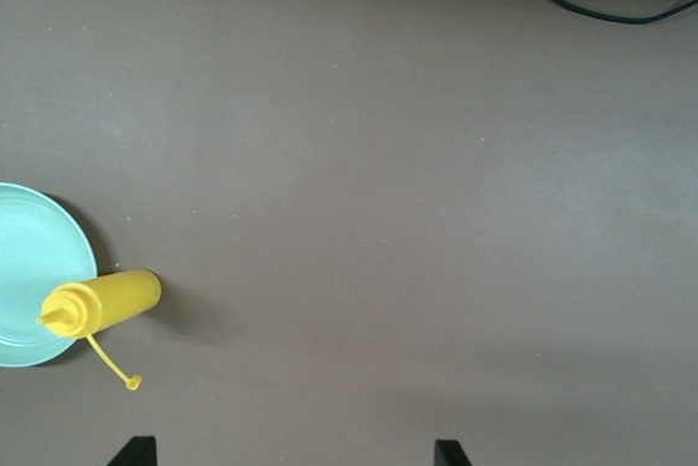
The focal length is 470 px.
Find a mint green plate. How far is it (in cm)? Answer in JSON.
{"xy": [11, 245], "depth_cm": 51.4}
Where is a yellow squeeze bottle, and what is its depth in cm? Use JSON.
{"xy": [78, 308], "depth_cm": 36.6}
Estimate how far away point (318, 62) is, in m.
0.488
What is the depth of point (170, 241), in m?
0.514
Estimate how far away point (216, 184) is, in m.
0.506
